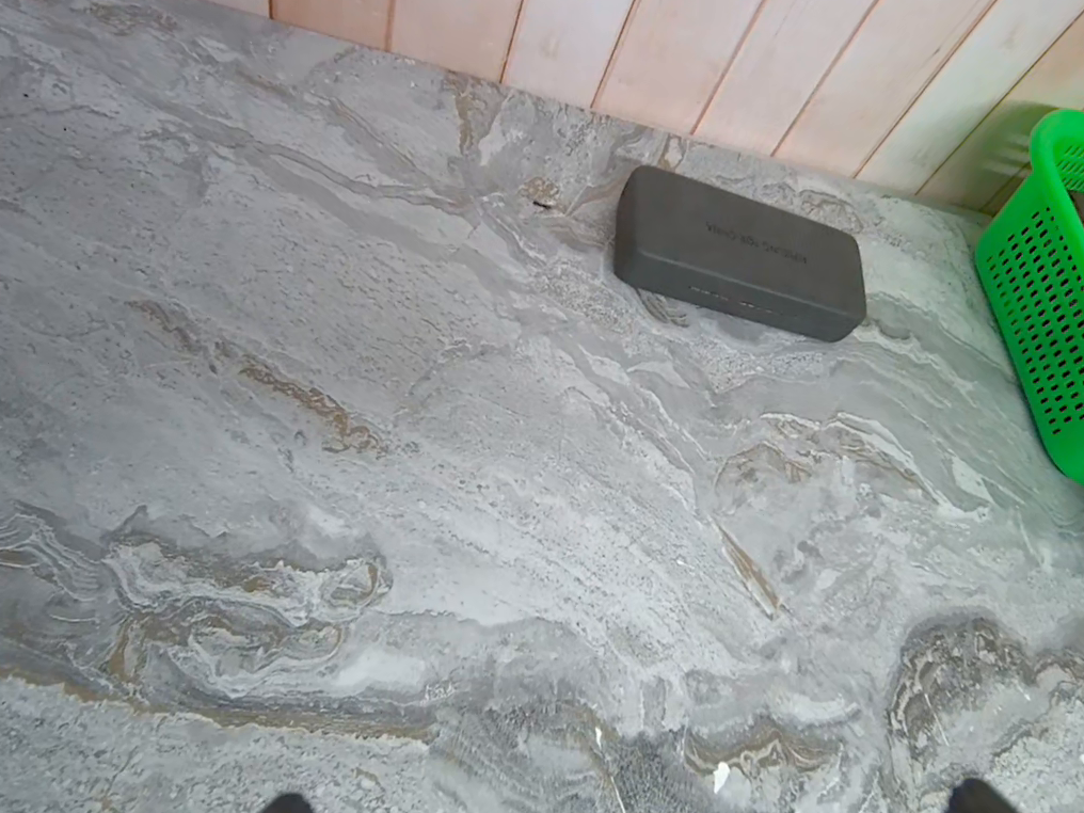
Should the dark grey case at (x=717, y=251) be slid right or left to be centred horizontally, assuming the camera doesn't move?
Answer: Left.
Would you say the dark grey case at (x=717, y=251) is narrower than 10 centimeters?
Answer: Yes.
